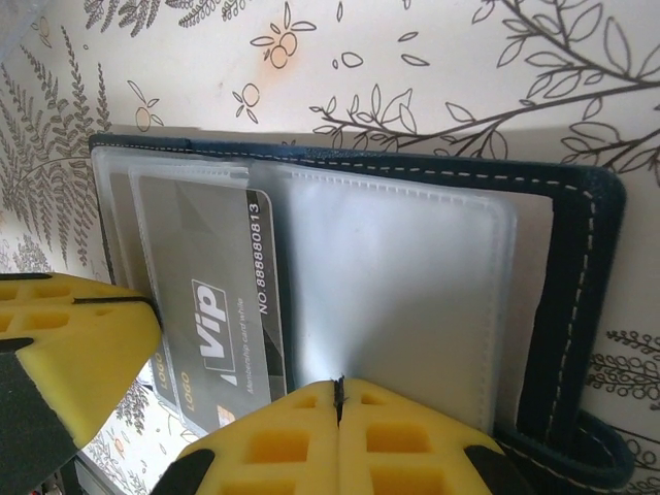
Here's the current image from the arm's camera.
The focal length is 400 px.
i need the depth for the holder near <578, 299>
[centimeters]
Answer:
6.3 centimeters
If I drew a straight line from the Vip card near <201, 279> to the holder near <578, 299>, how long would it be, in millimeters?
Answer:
89 millimeters
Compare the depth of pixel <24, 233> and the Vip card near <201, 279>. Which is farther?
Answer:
pixel <24, 233>
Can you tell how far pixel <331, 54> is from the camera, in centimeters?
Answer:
8.4 centimeters
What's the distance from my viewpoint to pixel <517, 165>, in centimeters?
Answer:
6.6 centimeters
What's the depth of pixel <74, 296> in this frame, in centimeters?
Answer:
12.6 centimeters
